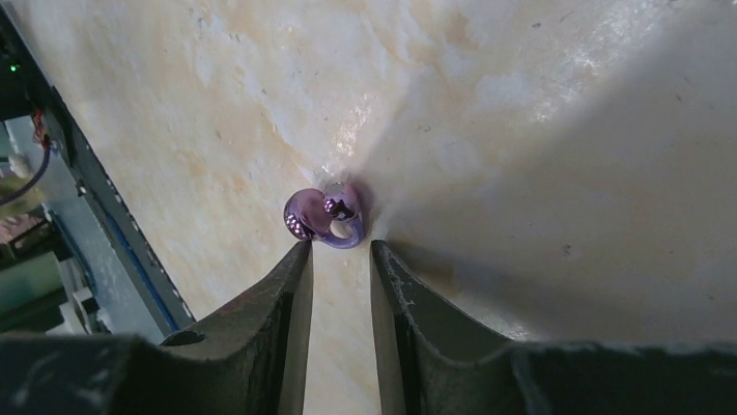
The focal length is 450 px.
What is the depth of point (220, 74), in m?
0.19
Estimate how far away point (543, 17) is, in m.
0.09
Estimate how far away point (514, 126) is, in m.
0.10
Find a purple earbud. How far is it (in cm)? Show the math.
Location: (313, 209)
Edges: (286, 226), (360, 212)
Apparent size = sqrt((360 - 286)**2 + (226 - 212)**2) = 75 px
Real size ~ 2.5 cm
Depth = focal length * real size / apparent size = 450 * 2.5 / 75 = 15.0 cm
